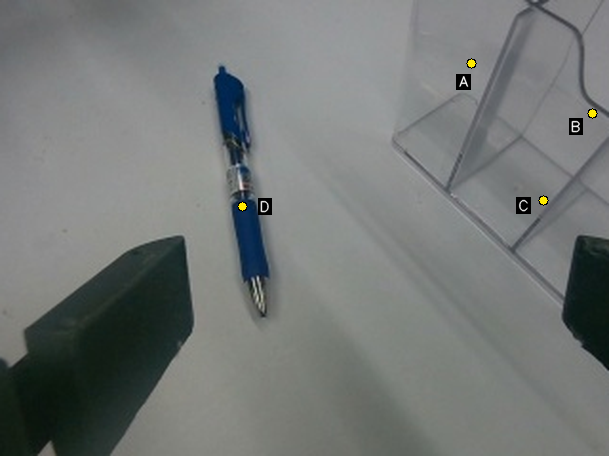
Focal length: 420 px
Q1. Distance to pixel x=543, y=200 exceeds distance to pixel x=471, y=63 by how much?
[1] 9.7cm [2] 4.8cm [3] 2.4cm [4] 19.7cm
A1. 2

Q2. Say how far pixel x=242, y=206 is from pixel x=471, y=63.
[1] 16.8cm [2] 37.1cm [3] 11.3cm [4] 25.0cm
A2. 3

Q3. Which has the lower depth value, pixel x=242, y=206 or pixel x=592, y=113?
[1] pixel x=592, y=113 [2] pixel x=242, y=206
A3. 1

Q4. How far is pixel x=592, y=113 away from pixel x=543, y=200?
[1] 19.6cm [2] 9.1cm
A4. 2

